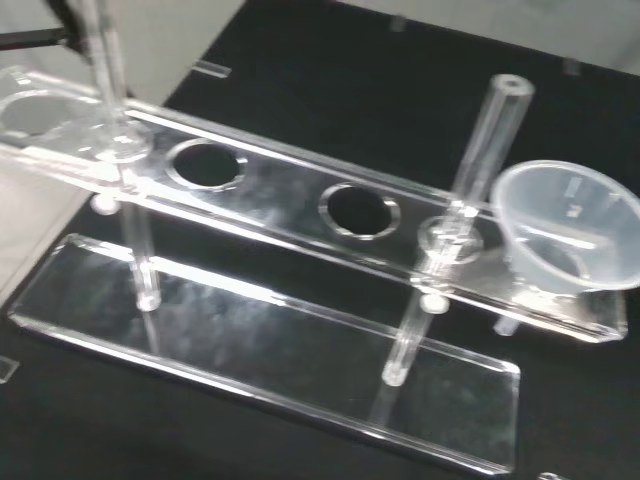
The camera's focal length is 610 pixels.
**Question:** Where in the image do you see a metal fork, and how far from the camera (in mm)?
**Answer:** not in frame

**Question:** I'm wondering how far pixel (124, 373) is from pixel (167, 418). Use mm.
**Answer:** 52 millimeters

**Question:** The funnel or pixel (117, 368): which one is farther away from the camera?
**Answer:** pixel (117, 368)

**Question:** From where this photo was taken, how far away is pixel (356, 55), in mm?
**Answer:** 805 millimeters

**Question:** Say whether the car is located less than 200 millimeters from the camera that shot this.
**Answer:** can't see any car

